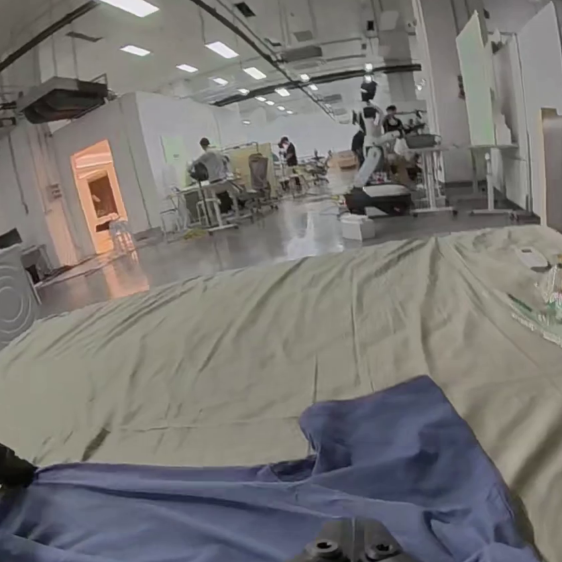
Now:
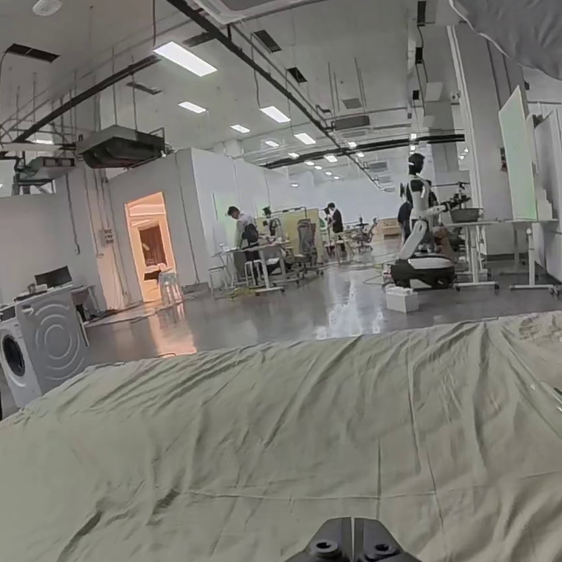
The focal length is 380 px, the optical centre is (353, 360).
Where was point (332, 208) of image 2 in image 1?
[285, 142]
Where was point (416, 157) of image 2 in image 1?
[370, 85]
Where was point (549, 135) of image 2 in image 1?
[508, 62]
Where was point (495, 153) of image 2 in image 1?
[453, 82]
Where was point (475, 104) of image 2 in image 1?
[432, 33]
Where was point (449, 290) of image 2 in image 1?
[406, 217]
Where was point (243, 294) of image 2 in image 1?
[197, 235]
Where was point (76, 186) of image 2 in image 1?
[19, 144]
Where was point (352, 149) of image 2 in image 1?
[304, 82]
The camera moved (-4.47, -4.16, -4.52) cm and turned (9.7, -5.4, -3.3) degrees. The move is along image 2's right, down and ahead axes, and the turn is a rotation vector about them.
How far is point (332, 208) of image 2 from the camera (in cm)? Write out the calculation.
Match in image 1: (285, 142)
Lens distortion: too large to triangulate
Depth by eye: about 684.4 cm
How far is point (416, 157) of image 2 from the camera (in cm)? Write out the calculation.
Match in image 1: (370, 85)
Lens distortion: too large to triangulate
Depth by eye: about 377.0 cm
